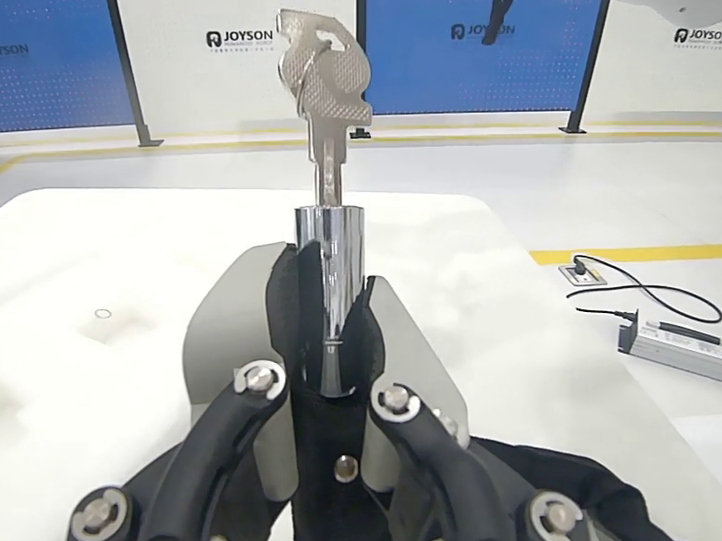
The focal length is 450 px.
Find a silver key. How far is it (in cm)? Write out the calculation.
Location: (324, 67)
Edge pixels: (323, 16), (327, 205)
Span in the image = √((327 − 323)² + (205 − 16)²) = 189 px
Actual span ≈ 4.8 cm
Depth = focal length × actual span ÷ span in the image = 450 × 4.8 ÷ 189 = 11.4 cm
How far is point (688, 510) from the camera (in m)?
0.22
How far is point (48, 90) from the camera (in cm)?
270.3
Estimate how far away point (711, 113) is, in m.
2.92
